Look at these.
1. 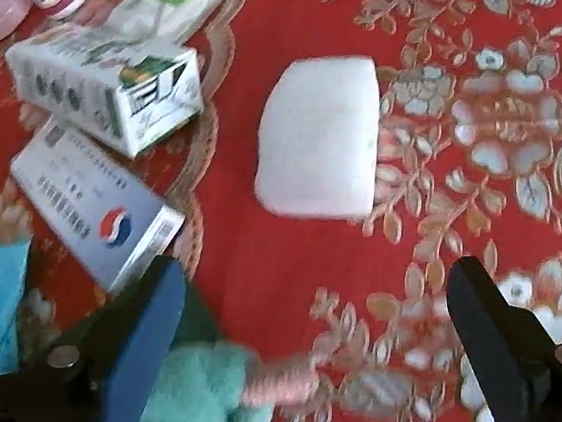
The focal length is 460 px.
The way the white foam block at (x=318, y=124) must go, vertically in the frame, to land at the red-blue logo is down.
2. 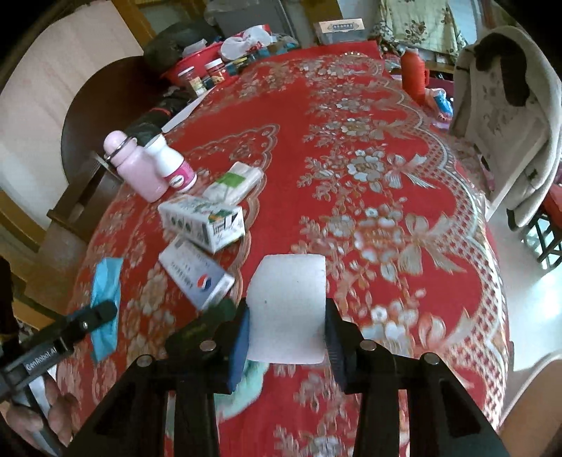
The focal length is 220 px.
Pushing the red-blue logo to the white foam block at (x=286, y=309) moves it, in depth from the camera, closer
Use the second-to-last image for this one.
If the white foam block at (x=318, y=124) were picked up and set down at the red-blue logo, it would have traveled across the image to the left.
